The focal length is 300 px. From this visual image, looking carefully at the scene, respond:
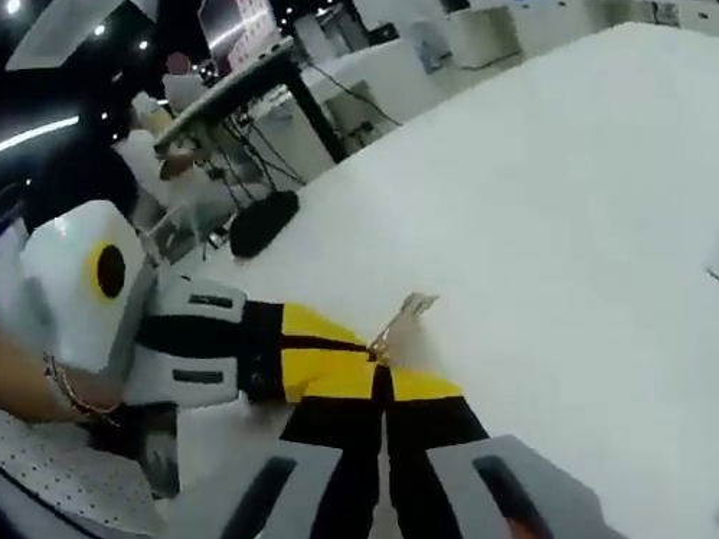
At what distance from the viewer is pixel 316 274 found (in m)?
0.24

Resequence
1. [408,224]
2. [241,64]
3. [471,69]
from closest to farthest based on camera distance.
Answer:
[408,224]
[241,64]
[471,69]

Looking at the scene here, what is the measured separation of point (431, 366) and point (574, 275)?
90 millimetres

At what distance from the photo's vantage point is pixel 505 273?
15.9cm

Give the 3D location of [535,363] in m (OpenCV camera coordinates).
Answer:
(0.078, 0.045, 0.118)

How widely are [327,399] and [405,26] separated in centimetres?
474.8

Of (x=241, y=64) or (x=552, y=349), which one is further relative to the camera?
(x=241, y=64)

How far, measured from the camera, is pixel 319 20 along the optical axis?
376.4 centimetres

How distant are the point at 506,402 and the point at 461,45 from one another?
3680 millimetres

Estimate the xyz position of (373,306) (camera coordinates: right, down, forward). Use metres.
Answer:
(0.009, 0.023, 0.193)

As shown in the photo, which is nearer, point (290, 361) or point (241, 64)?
point (290, 361)

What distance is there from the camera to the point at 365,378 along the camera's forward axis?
0.343 ft

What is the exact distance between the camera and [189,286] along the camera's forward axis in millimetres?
159

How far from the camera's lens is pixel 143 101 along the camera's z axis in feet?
1.50

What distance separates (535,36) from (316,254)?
9.367ft

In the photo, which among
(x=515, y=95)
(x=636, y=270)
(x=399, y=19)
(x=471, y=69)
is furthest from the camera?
(x=399, y=19)

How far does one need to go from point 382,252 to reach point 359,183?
12.4 cm

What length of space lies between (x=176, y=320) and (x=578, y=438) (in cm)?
19.7

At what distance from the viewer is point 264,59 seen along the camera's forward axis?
361mm

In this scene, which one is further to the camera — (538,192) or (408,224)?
(408,224)

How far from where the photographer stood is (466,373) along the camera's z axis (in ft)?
0.44

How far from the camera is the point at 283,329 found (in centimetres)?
15.5

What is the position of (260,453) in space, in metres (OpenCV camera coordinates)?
(-0.025, 0.045, 0.062)
